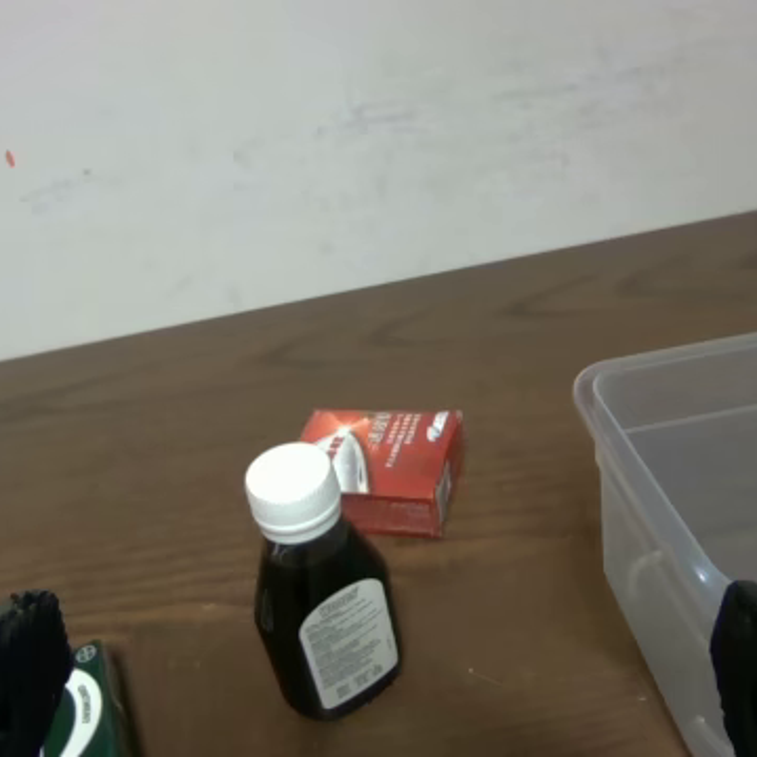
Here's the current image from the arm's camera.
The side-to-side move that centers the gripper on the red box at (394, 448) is 11mm right.
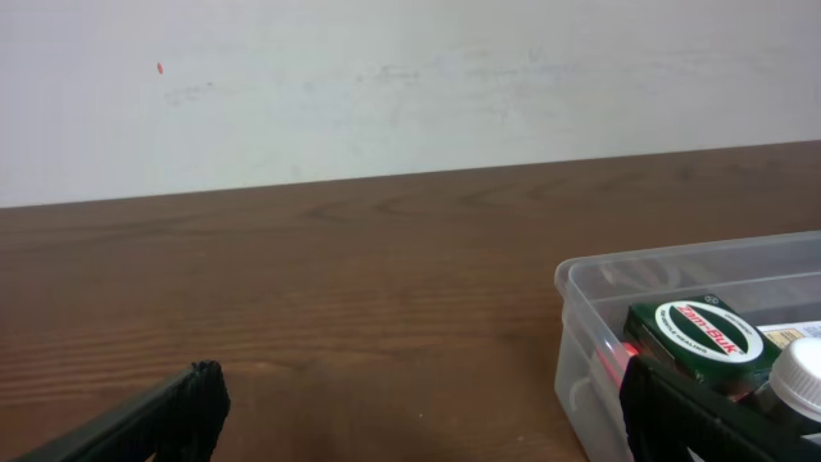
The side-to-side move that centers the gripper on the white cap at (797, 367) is 151mm right.
